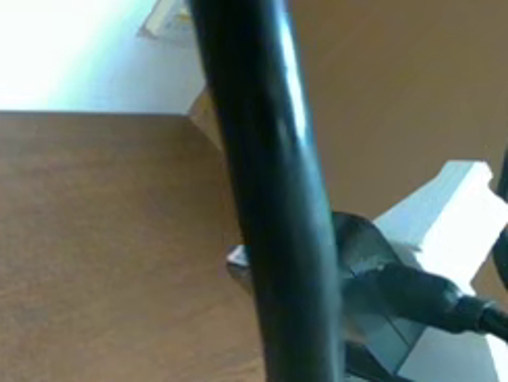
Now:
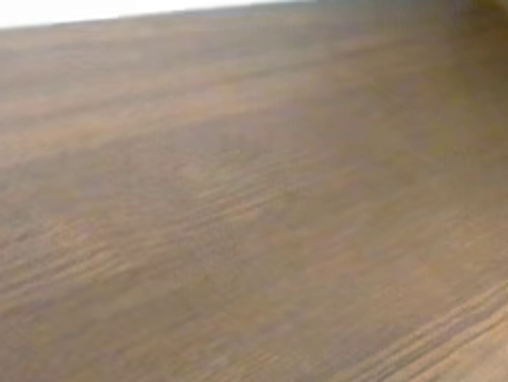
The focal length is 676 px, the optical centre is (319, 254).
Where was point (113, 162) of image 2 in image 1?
out of view
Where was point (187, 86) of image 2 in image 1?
out of view
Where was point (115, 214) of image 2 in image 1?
out of view
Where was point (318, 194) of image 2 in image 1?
out of view
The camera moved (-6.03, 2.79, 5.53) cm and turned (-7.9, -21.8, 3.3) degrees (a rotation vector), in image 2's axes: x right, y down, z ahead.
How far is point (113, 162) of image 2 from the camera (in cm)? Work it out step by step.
Same point in image 1: out of view, so can't triangulate
Estimated depth ≈ 47.5 cm
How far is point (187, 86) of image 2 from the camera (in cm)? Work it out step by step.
Same point in image 1: out of view, so can't triangulate
Estimated depth ≈ 56.9 cm
